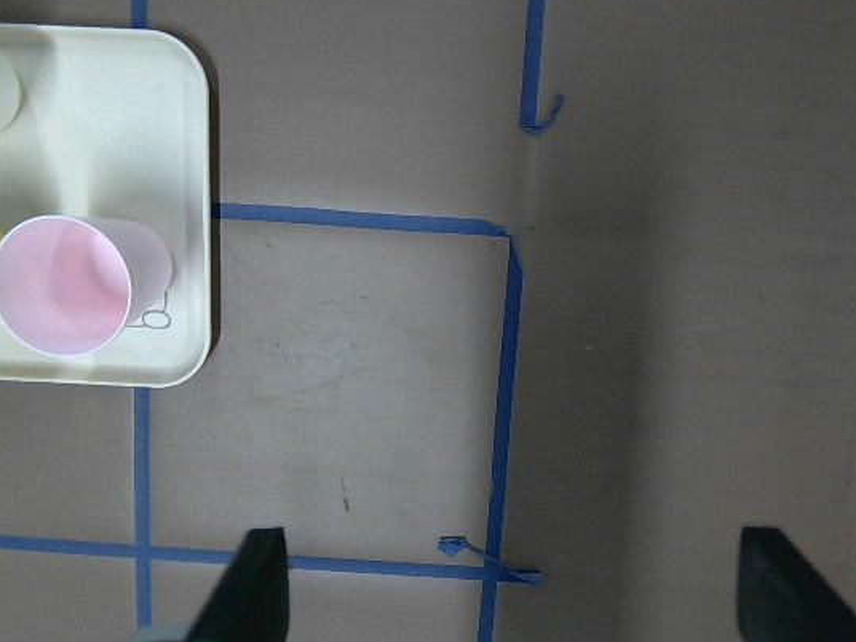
How far does the hand need to go straight ahead to be even with the paper cup at [72, 280]? Use a full sentence.
=> In the gripper's forward direction, the gap from the tips to the paper cup at [72, 280] measures 29.7 cm.
Tell me the sideways offset of the paper cup at [72, 280] relative to the end effector. Use a full sentence.
=> The lateral offset of the paper cup at [72, 280] from the gripper fingertips is 25.4 cm to the left.
In the gripper's frame of reference, is the paper cup at [72, 280] up or down from the jaws' axis, and how much? Use a full sentence.
=> The up/down offset of the paper cup at [72, 280] from the tool axis, in the gripper's frame, is 2.2 cm up.
